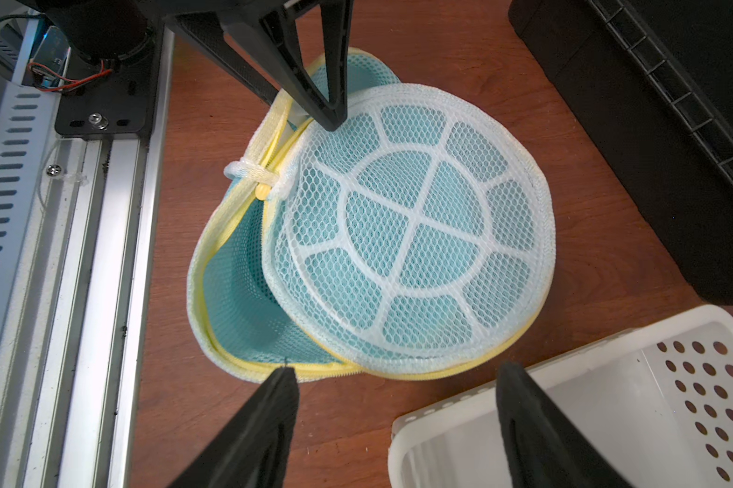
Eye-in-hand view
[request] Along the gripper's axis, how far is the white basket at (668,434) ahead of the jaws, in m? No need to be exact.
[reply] 0.10 meters
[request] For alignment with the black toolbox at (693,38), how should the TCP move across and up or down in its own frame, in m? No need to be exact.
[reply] 0.23 meters to the right, 0.09 meters up
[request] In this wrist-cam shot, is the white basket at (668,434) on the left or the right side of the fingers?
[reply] Right
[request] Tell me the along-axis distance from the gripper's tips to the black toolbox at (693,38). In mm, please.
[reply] 217 millimeters
